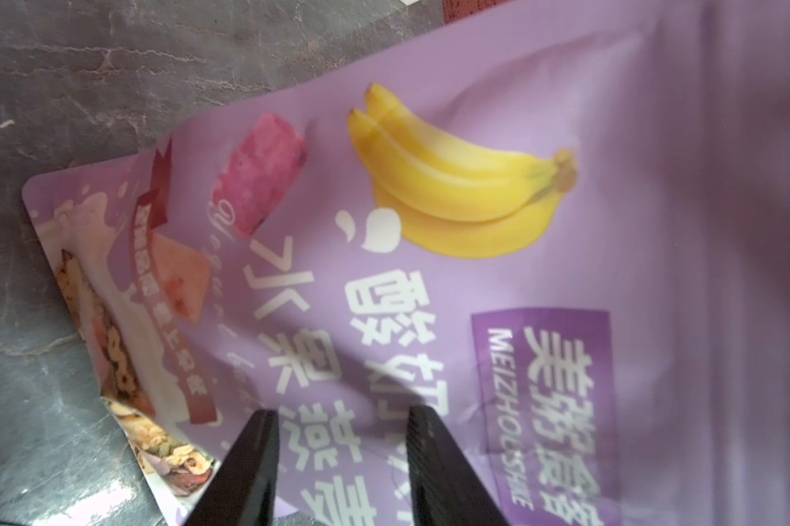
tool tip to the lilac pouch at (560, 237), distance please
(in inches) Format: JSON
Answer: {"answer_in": 2.6}
